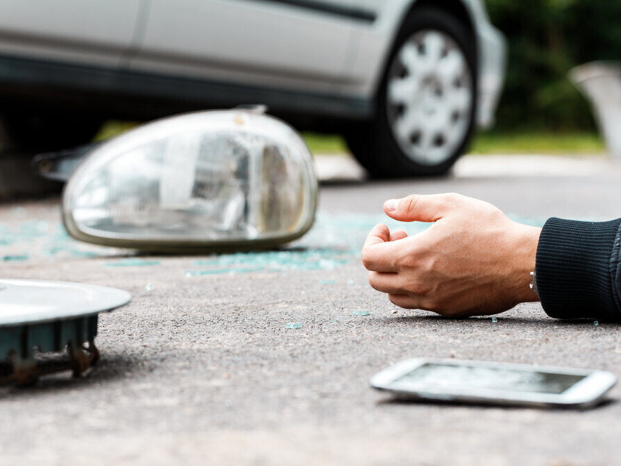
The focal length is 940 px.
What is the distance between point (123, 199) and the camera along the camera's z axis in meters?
2.41

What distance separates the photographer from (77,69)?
12.0 feet

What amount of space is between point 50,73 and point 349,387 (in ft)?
9.14

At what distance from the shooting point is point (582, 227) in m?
1.43

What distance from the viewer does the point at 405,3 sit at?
15.9 feet

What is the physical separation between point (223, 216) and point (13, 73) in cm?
143

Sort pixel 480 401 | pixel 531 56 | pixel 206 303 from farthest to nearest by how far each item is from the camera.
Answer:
1. pixel 531 56
2. pixel 206 303
3. pixel 480 401

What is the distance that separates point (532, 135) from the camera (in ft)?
58.5

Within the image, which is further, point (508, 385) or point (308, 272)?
point (308, 272)

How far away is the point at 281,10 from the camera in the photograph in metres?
4.12

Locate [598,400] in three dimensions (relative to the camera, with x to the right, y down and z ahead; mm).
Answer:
(307, 179, 1011)

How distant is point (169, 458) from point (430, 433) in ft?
0.84

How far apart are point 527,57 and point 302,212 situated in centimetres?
1791

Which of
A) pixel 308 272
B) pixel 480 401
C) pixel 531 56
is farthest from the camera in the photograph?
pixel 531 56

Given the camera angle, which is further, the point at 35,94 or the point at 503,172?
the point at 503,172

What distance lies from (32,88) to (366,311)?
2351 mm

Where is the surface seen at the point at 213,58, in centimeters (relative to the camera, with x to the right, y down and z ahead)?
(-41, -74, 399)

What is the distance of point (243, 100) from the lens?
4231 millimetres

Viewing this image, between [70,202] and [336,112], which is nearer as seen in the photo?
[70,202]

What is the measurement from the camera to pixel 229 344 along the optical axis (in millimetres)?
1375

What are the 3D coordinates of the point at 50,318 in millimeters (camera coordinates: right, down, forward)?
(-296, 98, 1072)

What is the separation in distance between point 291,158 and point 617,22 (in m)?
19.3

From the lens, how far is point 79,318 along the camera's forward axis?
45.1 inches
